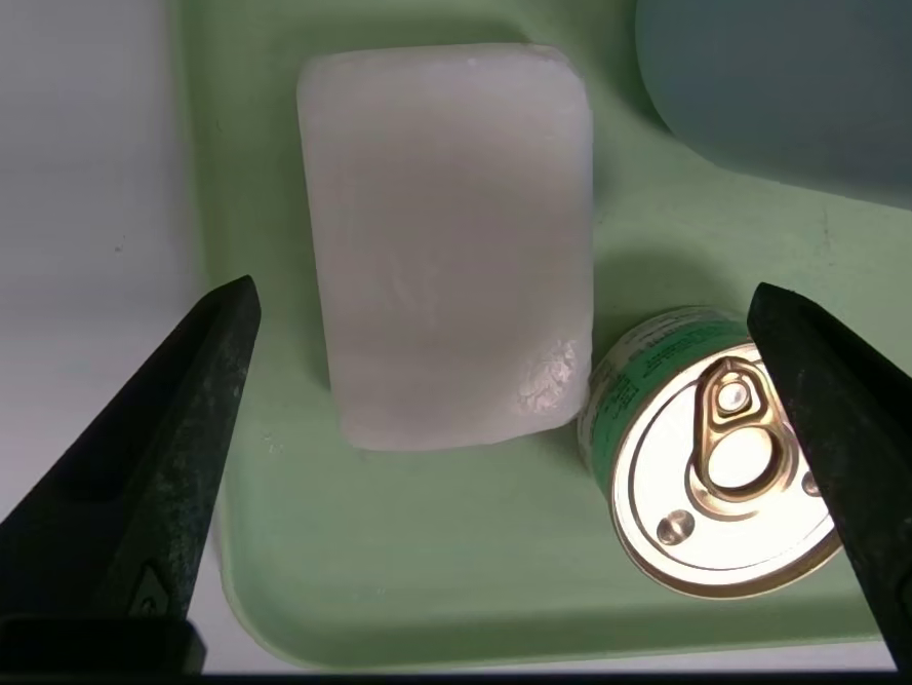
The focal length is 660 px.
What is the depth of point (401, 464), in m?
0.179
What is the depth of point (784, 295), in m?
0.115
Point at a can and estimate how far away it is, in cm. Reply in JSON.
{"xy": [690, 450], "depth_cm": 14.7}
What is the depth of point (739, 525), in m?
0.154
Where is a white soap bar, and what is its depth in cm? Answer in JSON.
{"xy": [444, 126], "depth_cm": 13.0}
